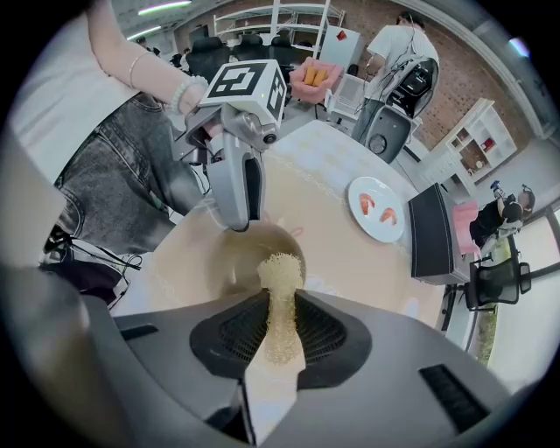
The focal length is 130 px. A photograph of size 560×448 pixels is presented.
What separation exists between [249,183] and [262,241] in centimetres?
8.4

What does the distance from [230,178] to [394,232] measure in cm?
30.8

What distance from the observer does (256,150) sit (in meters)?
0.166

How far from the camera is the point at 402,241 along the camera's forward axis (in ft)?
0.762

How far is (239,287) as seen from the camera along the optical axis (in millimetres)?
177

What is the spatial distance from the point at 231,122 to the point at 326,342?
19.3 centimetres

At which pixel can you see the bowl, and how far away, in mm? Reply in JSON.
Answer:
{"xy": [235, 257], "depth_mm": 190}

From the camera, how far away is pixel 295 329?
0.101 meters

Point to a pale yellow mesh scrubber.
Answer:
(280, 306)

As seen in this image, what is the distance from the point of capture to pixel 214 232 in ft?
0.657

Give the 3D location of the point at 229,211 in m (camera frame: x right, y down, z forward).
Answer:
(-0.056, -0.016, 0.134)

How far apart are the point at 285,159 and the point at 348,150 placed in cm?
19.3

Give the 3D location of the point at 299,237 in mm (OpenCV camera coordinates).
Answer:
(28, 18, 213)

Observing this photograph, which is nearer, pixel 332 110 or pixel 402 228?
pixel 402 228

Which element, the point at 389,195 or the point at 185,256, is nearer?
the point at 185,256

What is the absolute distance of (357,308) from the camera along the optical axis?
6.7cm

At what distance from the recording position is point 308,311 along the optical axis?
0.282 feet

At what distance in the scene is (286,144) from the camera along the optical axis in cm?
29.4

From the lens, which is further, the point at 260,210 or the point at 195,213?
the point at 195,213
